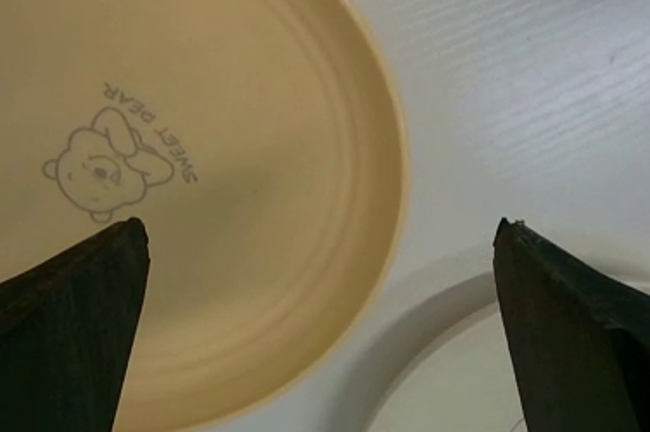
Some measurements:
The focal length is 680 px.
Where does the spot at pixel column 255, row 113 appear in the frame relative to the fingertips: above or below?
above
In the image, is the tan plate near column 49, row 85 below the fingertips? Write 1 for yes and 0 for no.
0
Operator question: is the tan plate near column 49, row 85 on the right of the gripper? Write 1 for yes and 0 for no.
0
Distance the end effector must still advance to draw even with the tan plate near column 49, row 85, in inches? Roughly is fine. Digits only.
3
